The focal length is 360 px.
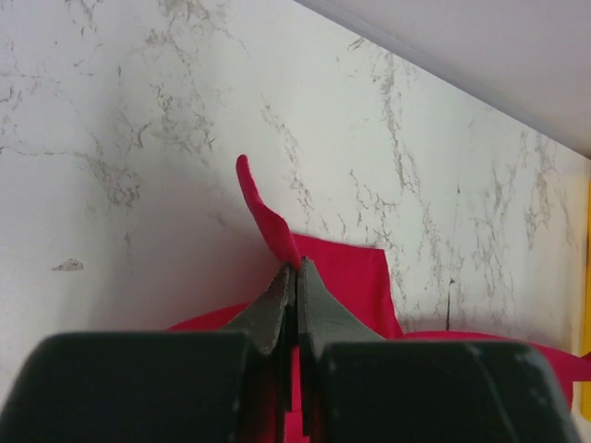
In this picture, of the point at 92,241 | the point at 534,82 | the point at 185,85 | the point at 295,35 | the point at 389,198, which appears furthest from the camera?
the point at 534,82

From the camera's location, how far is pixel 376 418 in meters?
0.03

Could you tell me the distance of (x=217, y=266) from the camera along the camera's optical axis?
0.670 ft

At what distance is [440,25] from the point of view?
25.0 cm

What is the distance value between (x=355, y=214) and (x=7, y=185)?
19.7 cm

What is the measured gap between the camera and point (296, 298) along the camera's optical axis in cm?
10.2

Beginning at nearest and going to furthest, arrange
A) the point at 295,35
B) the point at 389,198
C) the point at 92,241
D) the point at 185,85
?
1. the point at 92,241
2. the point at 185,85
3. the point at 295,35
4. the point at 389,198

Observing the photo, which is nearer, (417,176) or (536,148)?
(417,176)

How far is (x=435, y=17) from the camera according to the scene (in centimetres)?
24.1

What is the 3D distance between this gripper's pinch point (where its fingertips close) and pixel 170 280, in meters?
0.08

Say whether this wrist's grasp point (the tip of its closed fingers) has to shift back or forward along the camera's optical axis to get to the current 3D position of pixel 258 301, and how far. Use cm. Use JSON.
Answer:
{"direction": "back", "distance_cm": 5.1}

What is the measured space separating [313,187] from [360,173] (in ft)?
0.14

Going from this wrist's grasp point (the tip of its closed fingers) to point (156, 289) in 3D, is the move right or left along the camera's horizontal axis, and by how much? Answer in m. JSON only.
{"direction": "left", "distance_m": 0.073}

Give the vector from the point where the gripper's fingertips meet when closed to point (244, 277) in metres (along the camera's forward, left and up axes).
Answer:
(0.064, 0.032, -0.013)

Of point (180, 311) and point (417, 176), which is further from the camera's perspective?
point (417, 176)

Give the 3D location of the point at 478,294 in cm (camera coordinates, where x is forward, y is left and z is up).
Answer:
(35.5, -17.6, -7.1)

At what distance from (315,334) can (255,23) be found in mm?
198

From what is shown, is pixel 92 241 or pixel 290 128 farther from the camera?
pixel 290 128

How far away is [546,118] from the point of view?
0.39 metres

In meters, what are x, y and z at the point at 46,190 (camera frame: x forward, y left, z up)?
(0.159, 0.113, 0.014)

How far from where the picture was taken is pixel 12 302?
0.15 meters

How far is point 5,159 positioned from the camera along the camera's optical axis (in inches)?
5.93

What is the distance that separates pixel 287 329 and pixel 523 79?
1.127 ft

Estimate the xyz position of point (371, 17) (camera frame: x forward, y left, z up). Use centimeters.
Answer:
(25.2, -5.0, 14.4)

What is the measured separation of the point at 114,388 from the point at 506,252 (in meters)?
0.42

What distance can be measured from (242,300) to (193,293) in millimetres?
30

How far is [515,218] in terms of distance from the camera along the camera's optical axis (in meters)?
0.39
